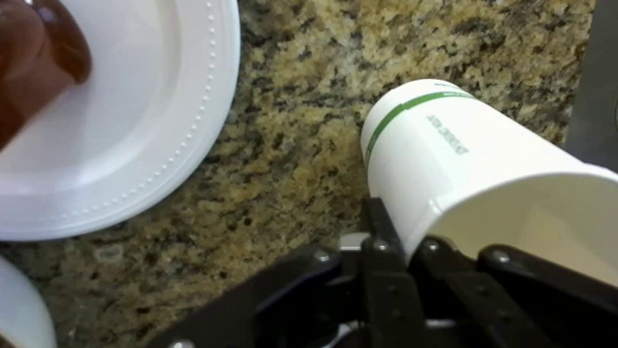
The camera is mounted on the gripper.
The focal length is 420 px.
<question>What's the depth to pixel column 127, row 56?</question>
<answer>17.5cm</answer>
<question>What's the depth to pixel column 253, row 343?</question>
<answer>9.2cm</answer>
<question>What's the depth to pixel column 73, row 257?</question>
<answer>21.7cm</answer>
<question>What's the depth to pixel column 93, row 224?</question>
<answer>19.9cm</answer>
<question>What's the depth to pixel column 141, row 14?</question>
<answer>16.8cm</answer>
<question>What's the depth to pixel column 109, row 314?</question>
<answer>23.8cm</answer>
